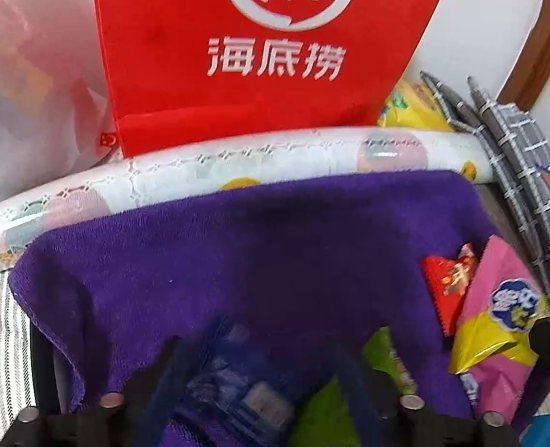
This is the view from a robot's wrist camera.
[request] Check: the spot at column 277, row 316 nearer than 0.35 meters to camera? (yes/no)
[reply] Yes.
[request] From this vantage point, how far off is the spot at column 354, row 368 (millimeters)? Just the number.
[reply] 87
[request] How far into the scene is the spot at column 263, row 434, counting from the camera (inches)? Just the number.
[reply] 4.6
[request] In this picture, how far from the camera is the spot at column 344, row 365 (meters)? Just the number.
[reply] 0.093
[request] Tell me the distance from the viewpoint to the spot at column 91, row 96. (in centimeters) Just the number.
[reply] 20.3
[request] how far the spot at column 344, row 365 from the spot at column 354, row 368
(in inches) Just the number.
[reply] 0.3
